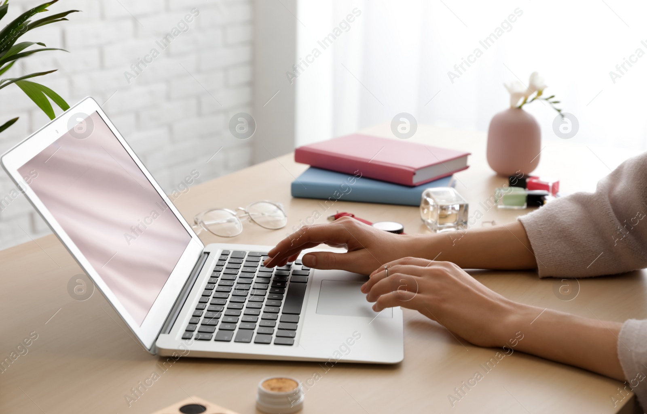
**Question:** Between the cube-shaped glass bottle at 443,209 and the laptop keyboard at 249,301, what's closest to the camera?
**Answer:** the laptop keyboard

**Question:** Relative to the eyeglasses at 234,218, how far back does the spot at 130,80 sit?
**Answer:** 53.8 cm

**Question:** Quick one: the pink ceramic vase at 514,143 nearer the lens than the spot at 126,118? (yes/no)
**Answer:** yes

